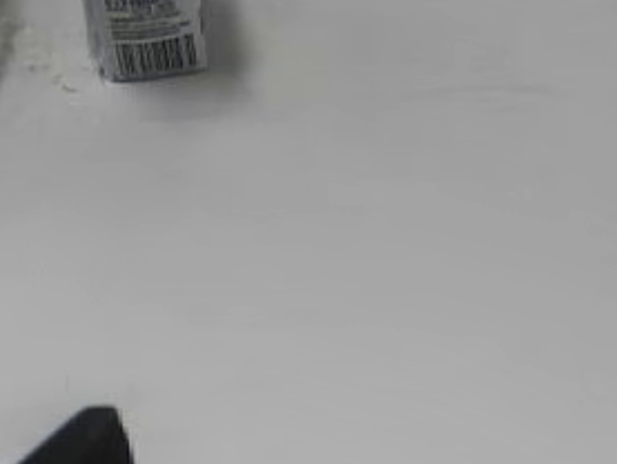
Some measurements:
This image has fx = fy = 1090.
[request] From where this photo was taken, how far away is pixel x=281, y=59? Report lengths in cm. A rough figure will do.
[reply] 46 centimetres from the camera.
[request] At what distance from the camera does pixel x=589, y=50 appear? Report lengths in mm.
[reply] Around 467 millimetres.
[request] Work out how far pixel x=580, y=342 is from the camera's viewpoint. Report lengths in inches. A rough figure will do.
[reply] Roughly 14 inches from the viewpoint.
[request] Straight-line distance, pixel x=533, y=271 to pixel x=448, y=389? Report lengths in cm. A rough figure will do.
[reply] 6 centimetres or so.
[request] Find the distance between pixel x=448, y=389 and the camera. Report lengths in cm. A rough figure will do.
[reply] 36 centimetres.
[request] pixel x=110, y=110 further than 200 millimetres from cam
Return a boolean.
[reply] true
